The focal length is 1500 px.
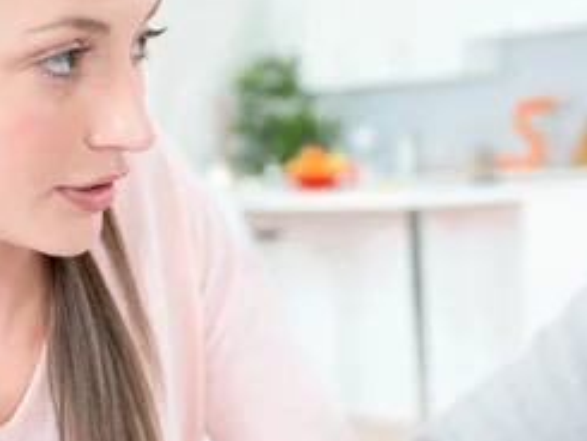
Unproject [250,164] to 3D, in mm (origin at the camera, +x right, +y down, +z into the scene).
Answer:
(-208, -270, 7250)

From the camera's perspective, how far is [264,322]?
4.79ft

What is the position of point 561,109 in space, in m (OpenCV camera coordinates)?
(1.18, -0.49, 6.64)

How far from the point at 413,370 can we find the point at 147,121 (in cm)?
514

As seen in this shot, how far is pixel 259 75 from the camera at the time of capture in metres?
7.32

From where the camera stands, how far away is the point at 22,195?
120 cm

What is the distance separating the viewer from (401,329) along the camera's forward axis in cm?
631

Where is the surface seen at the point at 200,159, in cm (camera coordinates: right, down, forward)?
(-48, -31, 776)

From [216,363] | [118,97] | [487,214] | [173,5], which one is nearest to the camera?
[118,97]

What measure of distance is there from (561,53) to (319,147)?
1.22 meters

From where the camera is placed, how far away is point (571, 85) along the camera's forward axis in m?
6.62

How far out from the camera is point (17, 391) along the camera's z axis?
4.38ft

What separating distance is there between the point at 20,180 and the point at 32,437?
9.7 inches

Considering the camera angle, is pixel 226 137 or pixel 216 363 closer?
pixel 216 363

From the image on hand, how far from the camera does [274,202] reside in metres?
6.05

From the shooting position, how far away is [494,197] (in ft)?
18.0

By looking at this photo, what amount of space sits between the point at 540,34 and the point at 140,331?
217 inches

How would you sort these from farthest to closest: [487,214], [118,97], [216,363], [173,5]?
[173,5], [487,214], [216,363], [118,97]

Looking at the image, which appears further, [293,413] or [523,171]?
[523,171]

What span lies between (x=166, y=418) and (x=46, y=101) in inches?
14.6

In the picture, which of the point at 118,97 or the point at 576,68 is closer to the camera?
the point at 118,97

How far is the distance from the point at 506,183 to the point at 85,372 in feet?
14.8

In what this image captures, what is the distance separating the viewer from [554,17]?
20.5ft
